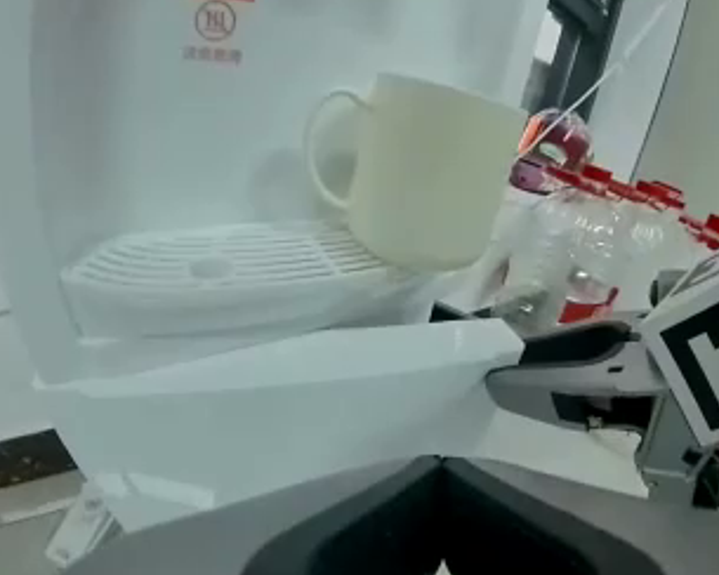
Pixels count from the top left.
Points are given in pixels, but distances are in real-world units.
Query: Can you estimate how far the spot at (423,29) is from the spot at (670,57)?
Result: Roughly 1342 mm.
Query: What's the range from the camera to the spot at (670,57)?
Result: Roughly 798 mm.
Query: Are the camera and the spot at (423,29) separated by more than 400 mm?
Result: No.
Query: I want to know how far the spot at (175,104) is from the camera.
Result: Roughly 156 mm.
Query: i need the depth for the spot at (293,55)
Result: Roughly 169 mm.
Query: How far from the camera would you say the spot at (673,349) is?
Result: Roughly 106 mm.
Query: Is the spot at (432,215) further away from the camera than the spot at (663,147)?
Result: No.
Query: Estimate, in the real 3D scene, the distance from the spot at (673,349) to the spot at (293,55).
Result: Roughly 226 mm.
